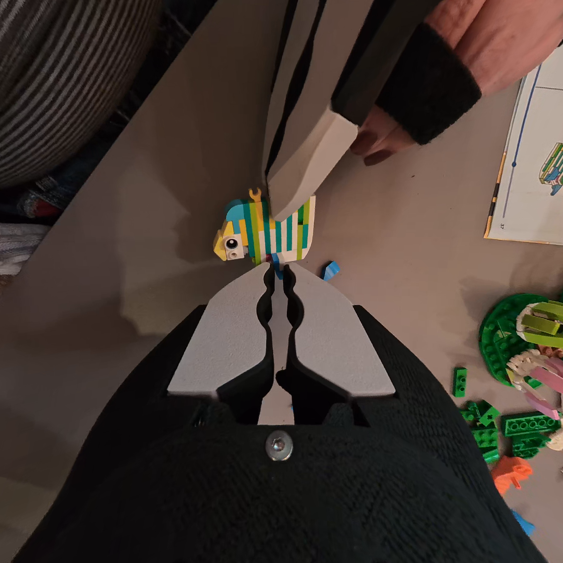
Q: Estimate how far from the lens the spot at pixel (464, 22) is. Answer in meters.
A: 0.073 m from the camera.
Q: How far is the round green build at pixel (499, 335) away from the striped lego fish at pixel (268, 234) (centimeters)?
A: roughly 19.1 cm
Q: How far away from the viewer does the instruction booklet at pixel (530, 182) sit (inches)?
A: The camera is 6.5 in from the instruction booklet at pixel (530, 182).
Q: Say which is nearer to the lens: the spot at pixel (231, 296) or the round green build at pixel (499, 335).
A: The spot at pixel (231, 296), by the look of it.
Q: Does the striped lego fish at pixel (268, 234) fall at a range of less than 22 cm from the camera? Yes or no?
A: yes
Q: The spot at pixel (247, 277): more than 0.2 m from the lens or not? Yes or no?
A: no
